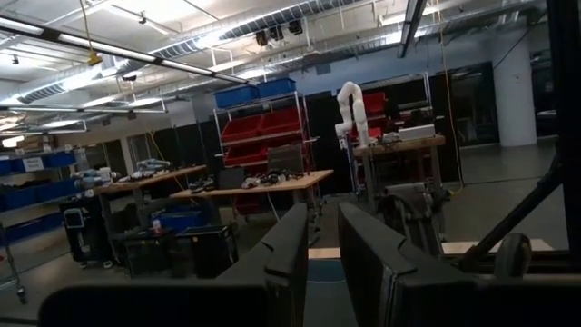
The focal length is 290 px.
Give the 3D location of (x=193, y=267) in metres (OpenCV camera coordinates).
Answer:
(-0.858, 0.882, 2.546)

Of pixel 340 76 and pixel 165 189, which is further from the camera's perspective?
pixel 340 76

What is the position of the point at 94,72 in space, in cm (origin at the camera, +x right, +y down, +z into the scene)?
(-291.1, -138.3, 428.5)

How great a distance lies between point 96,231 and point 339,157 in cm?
298.2

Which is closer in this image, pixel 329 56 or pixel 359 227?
pixel 359 227

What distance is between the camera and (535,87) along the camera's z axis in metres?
4.381

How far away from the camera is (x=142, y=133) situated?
527.4cm

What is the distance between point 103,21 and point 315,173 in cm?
314.2

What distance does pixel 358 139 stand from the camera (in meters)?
2.794

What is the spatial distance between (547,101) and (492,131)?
86.1 cm

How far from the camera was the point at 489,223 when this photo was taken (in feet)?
8.933

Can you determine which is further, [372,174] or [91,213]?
[91,213]

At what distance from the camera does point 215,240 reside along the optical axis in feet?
8.080

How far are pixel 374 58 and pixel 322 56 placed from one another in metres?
0.843

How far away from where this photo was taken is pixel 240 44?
448.4cm

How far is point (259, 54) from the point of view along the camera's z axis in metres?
4.663

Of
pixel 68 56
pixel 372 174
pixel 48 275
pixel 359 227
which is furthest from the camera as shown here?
pixel 68 56

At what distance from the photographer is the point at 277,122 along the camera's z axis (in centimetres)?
354.9

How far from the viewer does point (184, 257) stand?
2654 millimetres

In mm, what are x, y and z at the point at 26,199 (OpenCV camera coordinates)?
(-3290, 413, 3599)

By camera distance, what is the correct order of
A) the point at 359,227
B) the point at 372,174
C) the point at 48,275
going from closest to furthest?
the point at 359,227, the point at 372,174, the point at 48,275

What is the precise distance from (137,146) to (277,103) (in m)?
3.122

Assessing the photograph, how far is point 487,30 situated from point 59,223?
6630 millimetres
